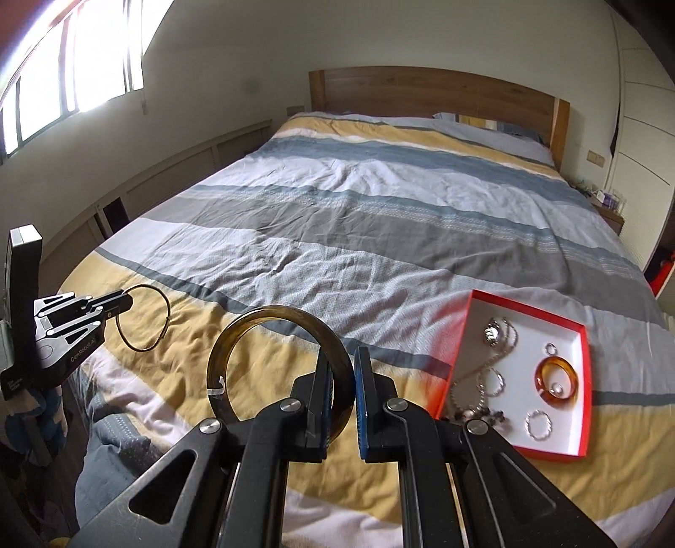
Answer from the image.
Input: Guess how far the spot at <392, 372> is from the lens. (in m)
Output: 0.295 metres
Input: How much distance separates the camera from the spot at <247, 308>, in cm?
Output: 38.3 centimetres
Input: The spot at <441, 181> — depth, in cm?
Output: 74.1 centimetres
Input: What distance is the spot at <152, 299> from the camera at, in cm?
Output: 40.1 centimetres
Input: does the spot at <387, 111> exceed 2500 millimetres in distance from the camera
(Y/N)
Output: N
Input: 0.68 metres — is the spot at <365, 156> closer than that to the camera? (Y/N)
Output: N
